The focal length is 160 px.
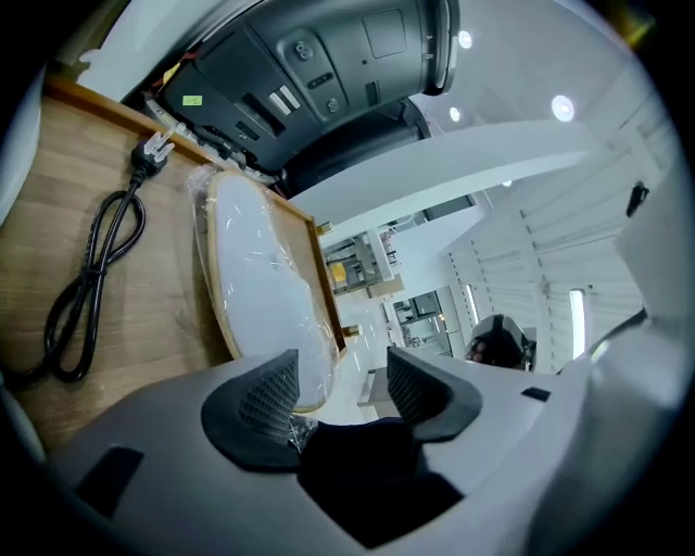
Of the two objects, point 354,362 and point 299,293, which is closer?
point 299,293

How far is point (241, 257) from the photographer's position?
0.131 m

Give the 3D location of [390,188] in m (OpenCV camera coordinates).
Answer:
(0.176, -0.332, 0.588)

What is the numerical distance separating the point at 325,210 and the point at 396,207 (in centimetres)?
30.4

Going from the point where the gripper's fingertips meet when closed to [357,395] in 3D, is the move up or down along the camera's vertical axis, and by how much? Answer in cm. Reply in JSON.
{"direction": "down", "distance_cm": 151.0}

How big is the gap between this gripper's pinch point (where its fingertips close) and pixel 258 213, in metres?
0.173

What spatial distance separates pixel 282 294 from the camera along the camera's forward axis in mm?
158

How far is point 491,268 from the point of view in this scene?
258.1 centimetres

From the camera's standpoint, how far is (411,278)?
4187mm

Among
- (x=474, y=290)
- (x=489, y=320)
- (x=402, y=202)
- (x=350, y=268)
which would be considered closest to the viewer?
(x=489, y=320)

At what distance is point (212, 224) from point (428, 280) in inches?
178.91

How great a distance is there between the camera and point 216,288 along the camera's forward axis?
0.106m

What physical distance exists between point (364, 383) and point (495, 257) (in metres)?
3.101

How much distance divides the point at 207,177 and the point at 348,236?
27.56 inches

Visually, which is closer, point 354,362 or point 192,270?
point 192,270

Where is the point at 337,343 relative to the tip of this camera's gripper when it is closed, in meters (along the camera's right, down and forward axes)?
(-0.024, 0.084, 0.192)

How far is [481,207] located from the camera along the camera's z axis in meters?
3.675

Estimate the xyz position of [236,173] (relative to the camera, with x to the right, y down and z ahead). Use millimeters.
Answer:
(-132, -121, 158)

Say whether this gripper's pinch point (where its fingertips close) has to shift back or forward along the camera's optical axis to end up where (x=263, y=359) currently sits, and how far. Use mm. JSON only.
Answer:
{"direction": "back", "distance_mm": 38}

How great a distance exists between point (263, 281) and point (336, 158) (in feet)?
3.010

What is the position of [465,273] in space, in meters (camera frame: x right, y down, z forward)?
(2.984, 0.007, 3.548)

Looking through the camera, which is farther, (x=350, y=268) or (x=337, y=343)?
(x=350, y=268)

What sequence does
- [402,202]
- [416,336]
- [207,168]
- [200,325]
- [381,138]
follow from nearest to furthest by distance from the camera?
1. [200,325]
2. [207,168]
3. [402,202]
4. [381,138]
5. [416,336]

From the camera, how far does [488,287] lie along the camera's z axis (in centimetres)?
283.8

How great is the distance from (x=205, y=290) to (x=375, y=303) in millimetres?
4411

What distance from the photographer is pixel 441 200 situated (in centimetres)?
66.2

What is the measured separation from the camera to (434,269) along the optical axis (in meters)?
3.982
